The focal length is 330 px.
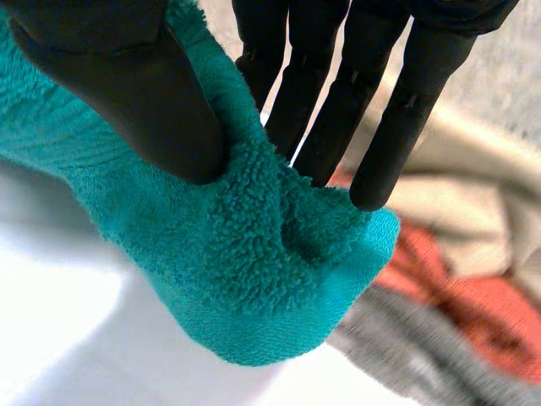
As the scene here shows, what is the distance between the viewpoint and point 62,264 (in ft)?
0.61

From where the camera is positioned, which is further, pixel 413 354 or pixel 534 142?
pixel 534 142

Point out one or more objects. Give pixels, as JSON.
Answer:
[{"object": "bunched towel", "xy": [270, 263]}]

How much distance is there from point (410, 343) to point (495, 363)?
0.05 meters

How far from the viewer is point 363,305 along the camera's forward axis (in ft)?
0.77

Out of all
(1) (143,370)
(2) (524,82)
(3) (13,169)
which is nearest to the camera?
(1) (143,370)

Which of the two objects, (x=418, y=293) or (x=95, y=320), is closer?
(x=95, y=320)

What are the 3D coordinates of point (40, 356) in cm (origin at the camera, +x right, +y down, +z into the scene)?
(-10.2, 7.1, 14.9)

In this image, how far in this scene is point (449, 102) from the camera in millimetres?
559

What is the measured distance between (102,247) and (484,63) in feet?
1.98

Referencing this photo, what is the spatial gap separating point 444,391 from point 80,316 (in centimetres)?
23.8

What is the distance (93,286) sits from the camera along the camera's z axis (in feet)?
0.61

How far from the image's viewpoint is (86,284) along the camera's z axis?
0.18 m

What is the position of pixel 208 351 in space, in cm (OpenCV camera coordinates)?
(-3.4, 8.6, 18.9)

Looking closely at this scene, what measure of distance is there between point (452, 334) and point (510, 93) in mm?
484

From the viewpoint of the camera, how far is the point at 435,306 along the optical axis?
8.85 inches

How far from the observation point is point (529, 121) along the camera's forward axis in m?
0.54

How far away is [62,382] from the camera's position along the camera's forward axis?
0.14 meters
